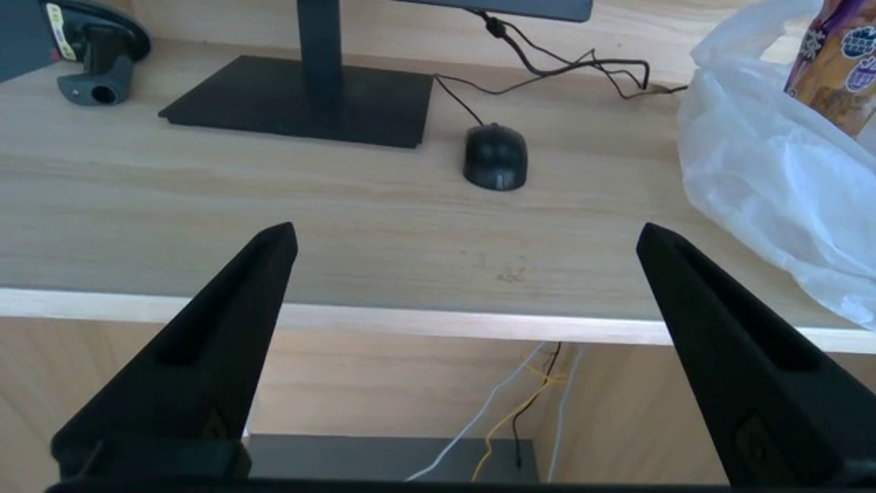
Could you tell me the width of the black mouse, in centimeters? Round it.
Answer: about 5 cm
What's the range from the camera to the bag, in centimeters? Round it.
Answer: about 26 cm
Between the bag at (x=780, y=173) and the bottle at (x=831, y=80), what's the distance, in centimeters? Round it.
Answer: about 12 cm
